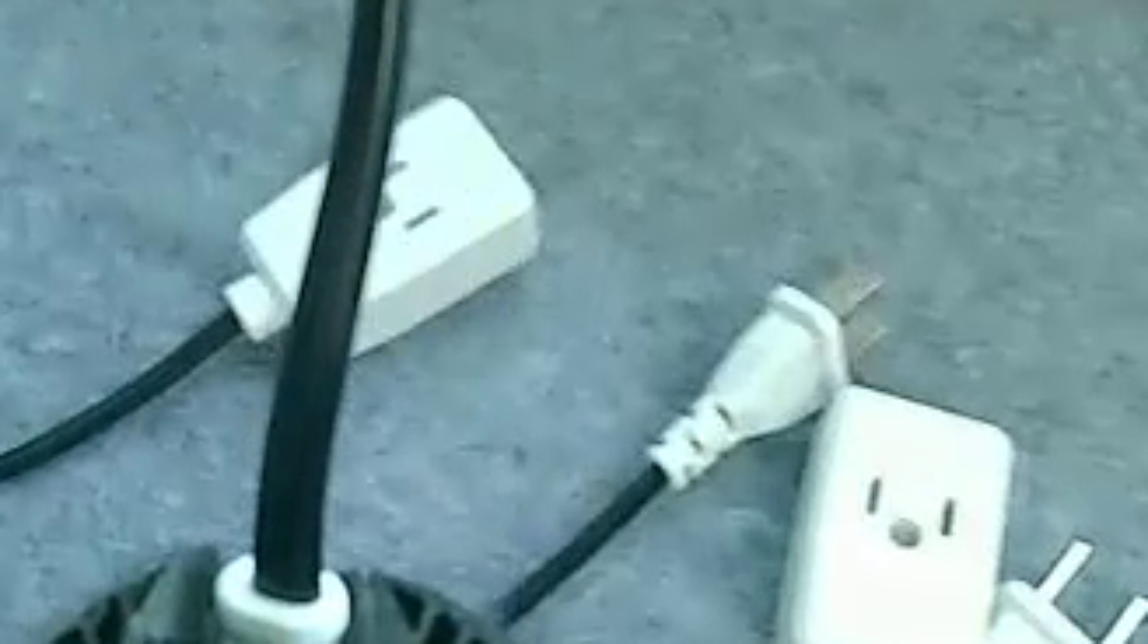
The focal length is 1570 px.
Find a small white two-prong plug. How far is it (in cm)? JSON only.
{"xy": [792, 355], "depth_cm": 26.8}
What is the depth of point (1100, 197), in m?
0.308
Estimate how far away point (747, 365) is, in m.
0.270
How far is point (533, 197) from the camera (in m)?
0.307
